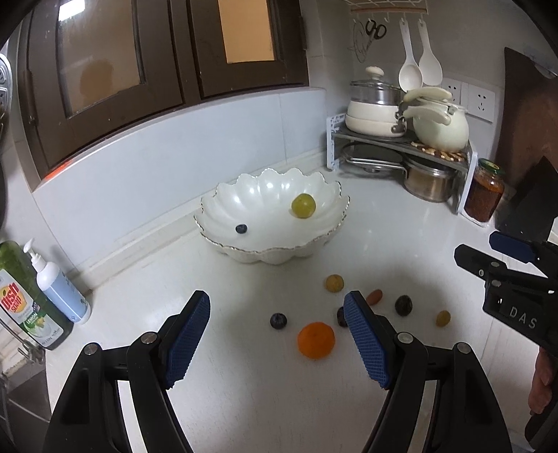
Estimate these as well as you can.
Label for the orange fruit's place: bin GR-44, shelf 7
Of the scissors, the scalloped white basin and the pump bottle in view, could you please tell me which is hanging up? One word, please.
Scissors
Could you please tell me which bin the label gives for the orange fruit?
Bin GR-44
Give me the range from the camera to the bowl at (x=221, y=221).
0.444 meters
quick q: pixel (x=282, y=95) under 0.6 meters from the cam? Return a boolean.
True
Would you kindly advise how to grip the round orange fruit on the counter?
Gently, around its middle
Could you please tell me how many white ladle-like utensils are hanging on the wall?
Two utensils
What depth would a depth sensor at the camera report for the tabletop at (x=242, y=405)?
0.189 meters
